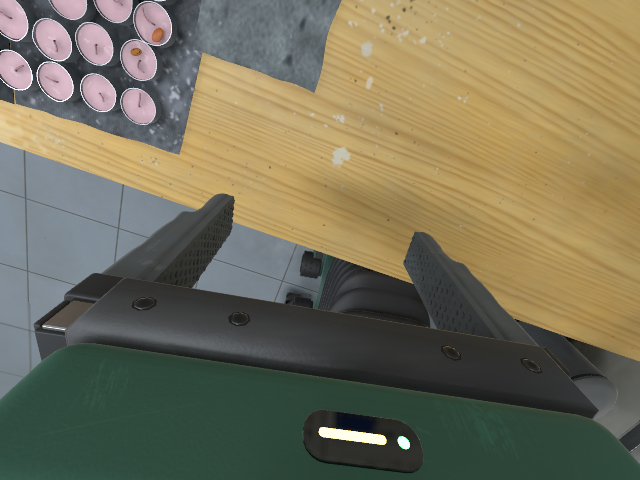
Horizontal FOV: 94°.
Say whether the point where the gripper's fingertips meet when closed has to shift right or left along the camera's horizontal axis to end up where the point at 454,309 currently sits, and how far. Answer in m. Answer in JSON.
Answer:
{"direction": "right", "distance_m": 0.055}

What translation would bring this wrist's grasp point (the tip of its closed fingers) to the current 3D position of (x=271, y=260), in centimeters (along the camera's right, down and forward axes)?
(-21.1, 9.4, 110.5)

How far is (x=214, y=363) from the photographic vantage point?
0.181ft

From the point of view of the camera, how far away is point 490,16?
0.318 m

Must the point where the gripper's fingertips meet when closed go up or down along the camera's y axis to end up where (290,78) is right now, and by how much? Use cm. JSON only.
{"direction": "up", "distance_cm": 17.9}

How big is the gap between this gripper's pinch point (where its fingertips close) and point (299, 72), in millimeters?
241

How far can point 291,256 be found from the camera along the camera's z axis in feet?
4.209

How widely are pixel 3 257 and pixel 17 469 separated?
5.990 ft

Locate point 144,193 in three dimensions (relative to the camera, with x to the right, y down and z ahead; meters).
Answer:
(-0.687, -0.182, 1.169)

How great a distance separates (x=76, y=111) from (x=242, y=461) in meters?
0.459

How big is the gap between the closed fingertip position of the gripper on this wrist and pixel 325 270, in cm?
81.1

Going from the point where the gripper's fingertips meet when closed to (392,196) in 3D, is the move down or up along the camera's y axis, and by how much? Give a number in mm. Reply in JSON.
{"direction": "up", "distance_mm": 53}

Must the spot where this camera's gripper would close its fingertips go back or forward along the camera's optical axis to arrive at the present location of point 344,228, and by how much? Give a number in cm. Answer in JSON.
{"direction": "forward", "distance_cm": 23.3}

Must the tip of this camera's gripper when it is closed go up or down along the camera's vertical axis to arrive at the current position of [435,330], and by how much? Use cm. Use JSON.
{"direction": "down", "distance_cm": 2.9}

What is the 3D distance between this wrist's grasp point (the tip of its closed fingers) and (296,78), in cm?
23.9

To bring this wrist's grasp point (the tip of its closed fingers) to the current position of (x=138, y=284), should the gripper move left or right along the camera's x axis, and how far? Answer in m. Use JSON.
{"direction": "left", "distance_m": 0.045}

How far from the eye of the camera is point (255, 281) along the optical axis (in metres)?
1.335

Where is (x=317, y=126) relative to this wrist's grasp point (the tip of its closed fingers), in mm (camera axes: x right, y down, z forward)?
(-5, -133, 178)

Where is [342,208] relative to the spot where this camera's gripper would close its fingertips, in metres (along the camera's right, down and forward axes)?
(0.029, -0.038, 0.221)

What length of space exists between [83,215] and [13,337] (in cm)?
84.5
